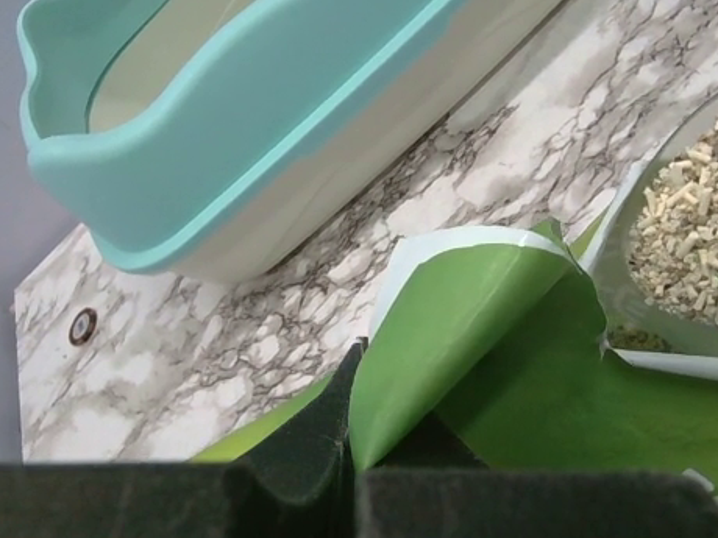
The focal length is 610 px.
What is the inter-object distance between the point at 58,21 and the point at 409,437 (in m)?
0.594

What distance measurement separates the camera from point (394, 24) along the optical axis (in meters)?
0.378

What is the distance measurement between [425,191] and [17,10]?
41.9 centimetres

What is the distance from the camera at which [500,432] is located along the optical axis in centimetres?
11.8

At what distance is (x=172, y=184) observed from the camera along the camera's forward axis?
40.3cm

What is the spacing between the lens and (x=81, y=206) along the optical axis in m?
0.419

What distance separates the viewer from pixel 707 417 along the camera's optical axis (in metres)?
0.127

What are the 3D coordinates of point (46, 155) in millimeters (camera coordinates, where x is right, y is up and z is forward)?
(-190, 69, 387)

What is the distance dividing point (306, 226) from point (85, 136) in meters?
0.161

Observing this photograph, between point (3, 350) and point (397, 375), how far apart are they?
76.1 cm

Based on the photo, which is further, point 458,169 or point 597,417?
point 458,169

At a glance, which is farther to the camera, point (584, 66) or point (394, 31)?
point (584, 66)

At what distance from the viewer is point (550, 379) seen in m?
0.120

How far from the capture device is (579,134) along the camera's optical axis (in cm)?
38.8

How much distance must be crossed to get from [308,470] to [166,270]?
0.387 m

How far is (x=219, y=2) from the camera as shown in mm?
623

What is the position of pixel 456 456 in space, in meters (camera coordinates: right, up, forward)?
(0.013, -0.025, 0.081)

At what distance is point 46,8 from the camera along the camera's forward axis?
1.790 ft

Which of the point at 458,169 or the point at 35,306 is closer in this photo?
the point at 458,169

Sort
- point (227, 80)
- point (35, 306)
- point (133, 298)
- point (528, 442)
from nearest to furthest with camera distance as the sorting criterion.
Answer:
point (528, 442) < point (227, 80) < point (133, 298) < point (35, 306)

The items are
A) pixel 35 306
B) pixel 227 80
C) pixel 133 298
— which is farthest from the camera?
pixel 35 306

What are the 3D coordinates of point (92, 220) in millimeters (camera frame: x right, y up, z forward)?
(-180, 33, 429)

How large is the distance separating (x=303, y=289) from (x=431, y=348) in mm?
392
